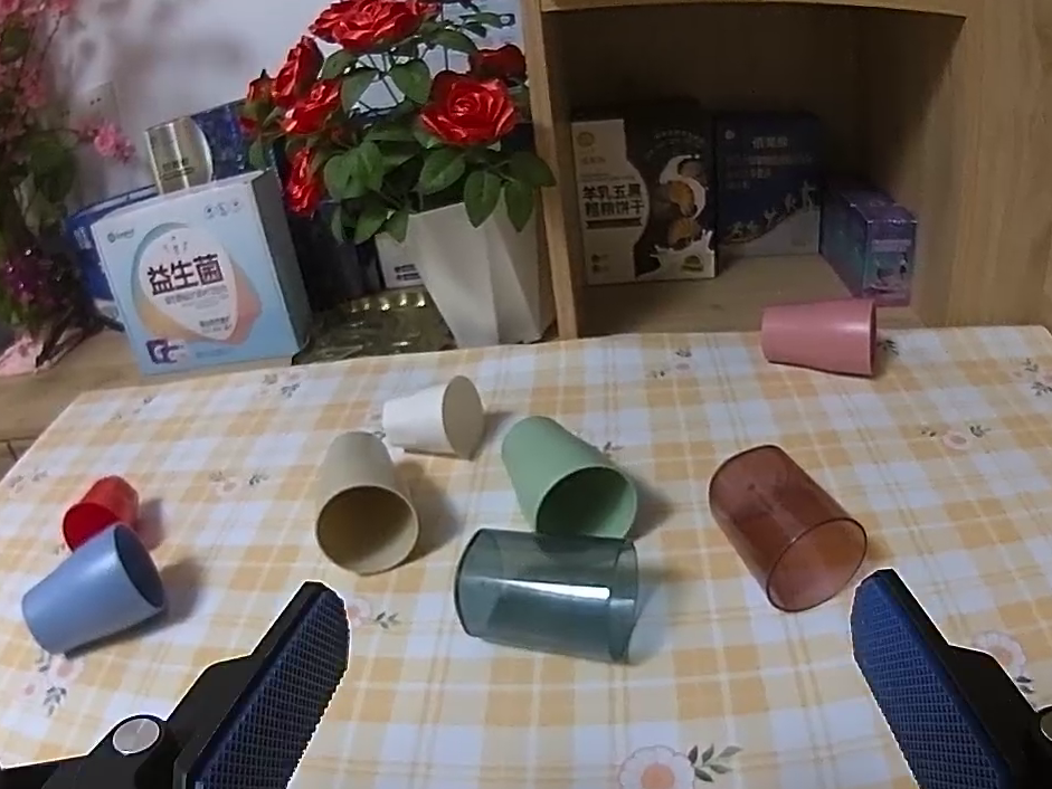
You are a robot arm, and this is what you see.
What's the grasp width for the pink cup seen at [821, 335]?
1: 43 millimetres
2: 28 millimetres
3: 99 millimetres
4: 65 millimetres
4: 65 millimetres
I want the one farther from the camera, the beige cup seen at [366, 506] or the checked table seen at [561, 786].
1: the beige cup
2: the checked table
1: the beige cup
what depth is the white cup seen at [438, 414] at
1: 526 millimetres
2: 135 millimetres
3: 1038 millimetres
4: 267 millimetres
1: 526 millimetres
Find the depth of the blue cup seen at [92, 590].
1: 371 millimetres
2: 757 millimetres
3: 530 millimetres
1: 371 millimetres
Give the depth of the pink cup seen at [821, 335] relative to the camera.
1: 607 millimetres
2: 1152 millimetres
1: 607 millimetres
